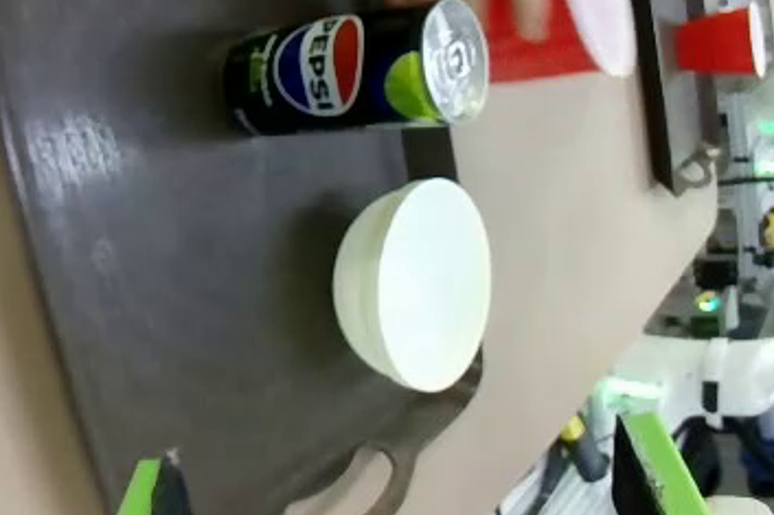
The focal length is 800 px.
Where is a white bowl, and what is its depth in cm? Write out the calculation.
Location: (413, 277)
Endpoints: (412, 185), (412, 386)
Apparent size = 386 − 185 = 201 px
Actual size ≈ 10.2 cm
Depth = focal length × actual size / apparent size = 800 × 10.2 / 201 = 40.6 cm
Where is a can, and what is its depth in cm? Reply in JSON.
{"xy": [393, 69], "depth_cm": 30.1}
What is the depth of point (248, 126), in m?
0.37
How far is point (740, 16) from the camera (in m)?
0.92
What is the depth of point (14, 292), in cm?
28.0
